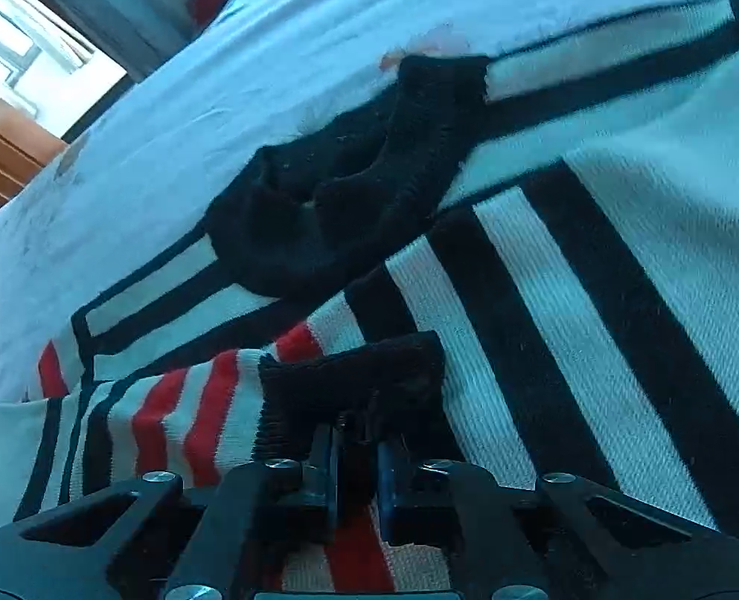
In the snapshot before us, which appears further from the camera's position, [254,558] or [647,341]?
[647,341]

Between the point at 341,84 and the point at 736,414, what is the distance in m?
0.258

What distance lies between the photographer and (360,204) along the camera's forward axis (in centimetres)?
23.5

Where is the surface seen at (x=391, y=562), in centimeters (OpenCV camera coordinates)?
(0.7, 8.1, 15.9)

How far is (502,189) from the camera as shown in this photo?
0.661ft

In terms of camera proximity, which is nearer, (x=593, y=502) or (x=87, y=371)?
(x=593, y=502)

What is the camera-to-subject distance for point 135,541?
0.220 ft

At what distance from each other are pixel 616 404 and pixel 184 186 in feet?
0.978

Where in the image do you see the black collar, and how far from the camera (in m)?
[344, 193], 0.240 m

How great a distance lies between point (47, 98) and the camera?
3.314 metres

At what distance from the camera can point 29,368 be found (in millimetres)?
379

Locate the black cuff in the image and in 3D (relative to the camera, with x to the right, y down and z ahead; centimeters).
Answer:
[351, 386], at (-0.5, 2.5, 16.2)

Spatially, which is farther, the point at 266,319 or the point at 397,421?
the point at 266,319

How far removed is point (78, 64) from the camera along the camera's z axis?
10.404 feet

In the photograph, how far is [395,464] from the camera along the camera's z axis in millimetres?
104

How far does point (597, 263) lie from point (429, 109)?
11.1cm

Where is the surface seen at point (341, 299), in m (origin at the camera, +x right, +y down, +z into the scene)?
(-0.010, 0.000, 0.208)

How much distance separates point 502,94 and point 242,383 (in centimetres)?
16.0

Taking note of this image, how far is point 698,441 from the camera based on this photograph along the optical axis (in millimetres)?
123
